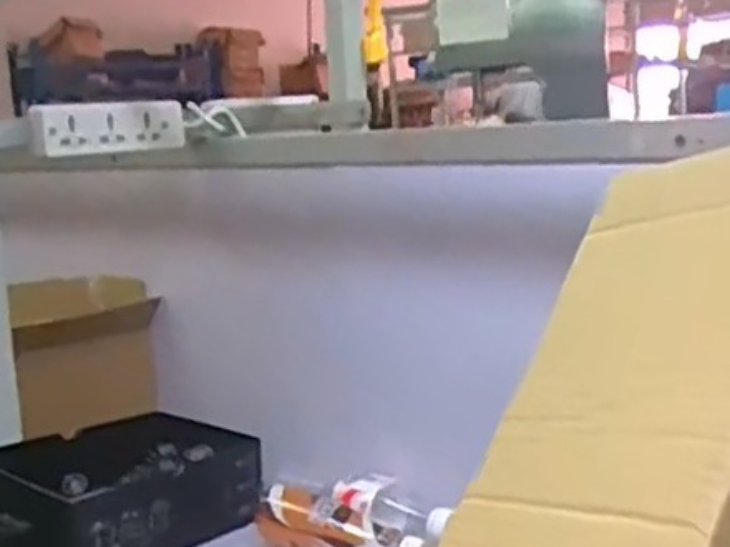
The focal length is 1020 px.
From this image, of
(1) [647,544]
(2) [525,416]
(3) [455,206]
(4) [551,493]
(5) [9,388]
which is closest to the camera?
(1) [647,544]

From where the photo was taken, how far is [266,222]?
1.185 m

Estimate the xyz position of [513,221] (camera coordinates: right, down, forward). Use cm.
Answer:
(16.8, -5.9, 115.2)

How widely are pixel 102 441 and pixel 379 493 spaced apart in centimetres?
31.4

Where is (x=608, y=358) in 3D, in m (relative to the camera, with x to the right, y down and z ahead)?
(0.139, 0.049, 0.583)

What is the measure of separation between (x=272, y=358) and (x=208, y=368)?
0.255 ft

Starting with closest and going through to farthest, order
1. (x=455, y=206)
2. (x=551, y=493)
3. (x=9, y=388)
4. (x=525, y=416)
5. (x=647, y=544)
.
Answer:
(x=647, y=544) < (x=551, y=493) < (x=525, y=416) < (x=9, y=388) < (x=455, y=206)

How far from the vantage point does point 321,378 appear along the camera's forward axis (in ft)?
3.968

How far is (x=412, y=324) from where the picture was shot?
3.982 ft

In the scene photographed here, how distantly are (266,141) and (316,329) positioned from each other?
0.230m

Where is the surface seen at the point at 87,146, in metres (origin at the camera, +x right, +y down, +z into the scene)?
(-0.270, -0.123, 0.989)

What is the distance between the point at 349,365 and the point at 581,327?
0.625 meters

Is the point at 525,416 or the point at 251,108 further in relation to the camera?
the point at 251,108

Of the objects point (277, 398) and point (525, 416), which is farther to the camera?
point (277, 398)

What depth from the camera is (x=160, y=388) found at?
120.6 centimetres

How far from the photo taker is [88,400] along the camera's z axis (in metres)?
1.125

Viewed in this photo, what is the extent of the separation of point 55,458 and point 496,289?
20.35 inches

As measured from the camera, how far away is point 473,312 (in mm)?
1207

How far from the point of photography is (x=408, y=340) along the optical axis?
1218 millimetres

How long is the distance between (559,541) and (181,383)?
0.764 m

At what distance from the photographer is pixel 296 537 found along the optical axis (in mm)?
938

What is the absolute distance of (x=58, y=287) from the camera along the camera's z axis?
1.209 meters

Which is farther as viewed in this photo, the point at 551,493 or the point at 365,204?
the point at 365,204
